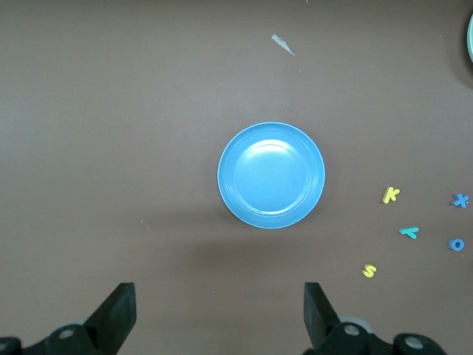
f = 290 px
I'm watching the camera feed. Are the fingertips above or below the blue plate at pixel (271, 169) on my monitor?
Below.
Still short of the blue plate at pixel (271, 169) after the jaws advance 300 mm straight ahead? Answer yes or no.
Yes.
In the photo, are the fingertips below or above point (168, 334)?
Above.
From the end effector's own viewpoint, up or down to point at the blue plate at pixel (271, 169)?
Up.
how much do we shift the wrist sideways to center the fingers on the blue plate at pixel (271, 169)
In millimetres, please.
Right 72 mm.
